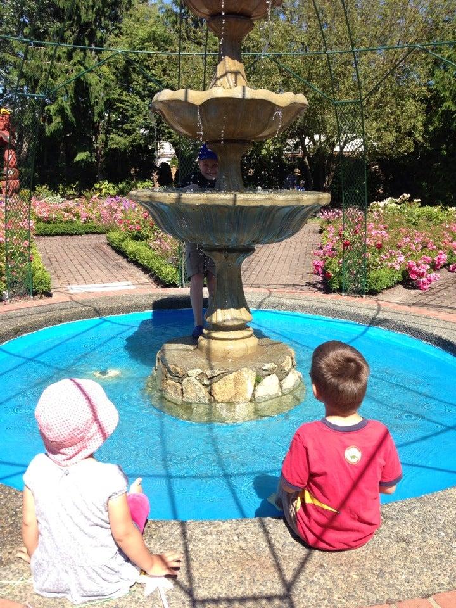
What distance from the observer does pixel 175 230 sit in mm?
4266

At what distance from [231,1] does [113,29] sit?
2521 cm

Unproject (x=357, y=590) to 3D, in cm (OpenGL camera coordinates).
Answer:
(47, -104, -204)

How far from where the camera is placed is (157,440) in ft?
12.6

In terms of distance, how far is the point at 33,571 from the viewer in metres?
1.98

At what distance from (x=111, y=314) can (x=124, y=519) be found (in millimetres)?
5258

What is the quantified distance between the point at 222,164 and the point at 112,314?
9.73ft

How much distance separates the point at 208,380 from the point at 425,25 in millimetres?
20964

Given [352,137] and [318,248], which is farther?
[318,248]

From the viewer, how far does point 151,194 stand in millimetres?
4023

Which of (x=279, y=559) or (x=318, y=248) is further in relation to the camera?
(x=318, y=248)

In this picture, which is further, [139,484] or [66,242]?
[66,242]

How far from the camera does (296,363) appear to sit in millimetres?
4977

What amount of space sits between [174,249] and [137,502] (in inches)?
324

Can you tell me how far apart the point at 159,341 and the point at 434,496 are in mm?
3844

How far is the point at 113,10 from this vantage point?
26797 mm

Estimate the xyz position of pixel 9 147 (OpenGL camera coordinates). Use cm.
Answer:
(-300, 215, -773)

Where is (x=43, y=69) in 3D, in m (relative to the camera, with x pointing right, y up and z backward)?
(-7.08, 8.98, -21.61)

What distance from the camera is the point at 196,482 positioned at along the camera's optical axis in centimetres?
334

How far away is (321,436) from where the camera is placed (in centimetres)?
210

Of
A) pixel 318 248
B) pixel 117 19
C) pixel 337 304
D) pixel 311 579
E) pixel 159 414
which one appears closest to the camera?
pixel 311 579

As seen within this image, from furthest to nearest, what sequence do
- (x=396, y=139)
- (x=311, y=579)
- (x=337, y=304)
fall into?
(x=396, y=139) → (x=337, y=304) → (x=311, y=579)

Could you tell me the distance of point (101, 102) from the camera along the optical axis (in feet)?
80.1
